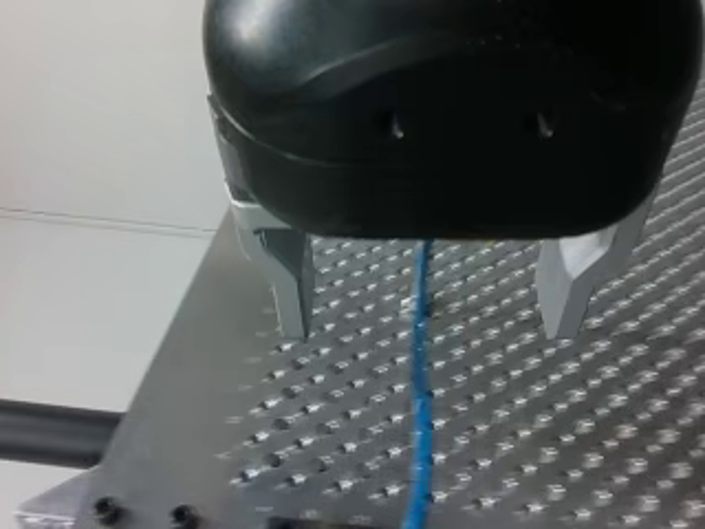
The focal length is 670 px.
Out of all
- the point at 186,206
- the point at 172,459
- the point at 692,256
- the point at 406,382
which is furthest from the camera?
the point at 186,206

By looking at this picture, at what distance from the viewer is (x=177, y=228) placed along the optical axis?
1.59 meters

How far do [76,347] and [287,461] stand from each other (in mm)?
1113

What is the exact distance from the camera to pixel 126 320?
135.2 centimetres

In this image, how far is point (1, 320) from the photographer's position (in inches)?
52.73

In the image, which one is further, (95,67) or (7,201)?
(7,201)

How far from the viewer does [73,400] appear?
1.19m

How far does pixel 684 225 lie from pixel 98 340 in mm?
1117

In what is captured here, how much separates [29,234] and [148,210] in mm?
274

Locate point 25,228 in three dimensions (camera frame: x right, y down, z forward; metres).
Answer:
(-0.754, -0.083, 1.585)

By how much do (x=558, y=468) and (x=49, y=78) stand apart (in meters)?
1.39

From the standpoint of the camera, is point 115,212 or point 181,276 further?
point 115,212

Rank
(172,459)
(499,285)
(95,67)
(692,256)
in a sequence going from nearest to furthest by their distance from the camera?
(172,459) < (499,285) < (692,256) < (95,67)

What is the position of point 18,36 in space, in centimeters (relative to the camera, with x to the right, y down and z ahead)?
(-65.3, -44.7, 135.7)

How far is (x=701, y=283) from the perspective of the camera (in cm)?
41.5

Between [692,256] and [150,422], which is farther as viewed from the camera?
[692,256]

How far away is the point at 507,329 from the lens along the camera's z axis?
1.215ft

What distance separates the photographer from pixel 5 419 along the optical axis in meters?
0.34

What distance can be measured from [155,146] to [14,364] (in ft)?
1.72

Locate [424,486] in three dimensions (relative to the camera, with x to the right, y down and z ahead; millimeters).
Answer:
(31, 95, 284)

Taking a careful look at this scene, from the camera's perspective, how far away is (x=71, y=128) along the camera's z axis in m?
1.46

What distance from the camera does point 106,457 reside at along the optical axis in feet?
0.96

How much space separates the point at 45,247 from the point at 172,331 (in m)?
1.31
